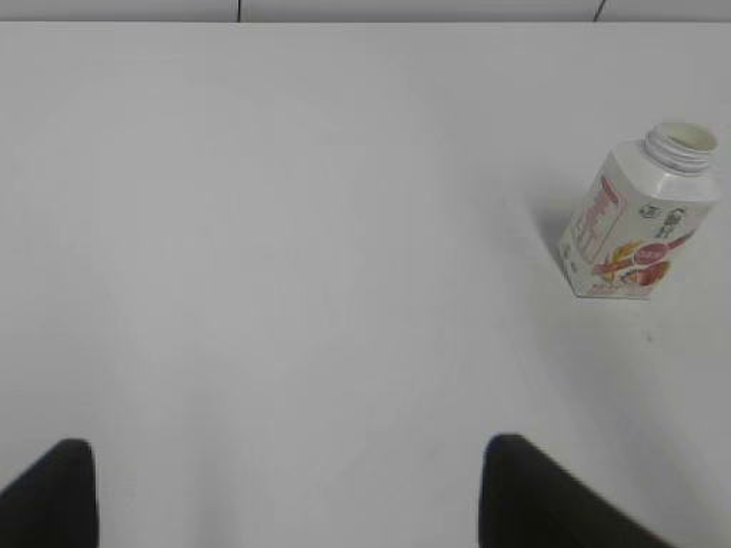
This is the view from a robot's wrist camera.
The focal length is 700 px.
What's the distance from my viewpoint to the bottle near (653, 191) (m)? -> 0.415 m.
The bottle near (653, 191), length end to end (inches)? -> 4.9 in.
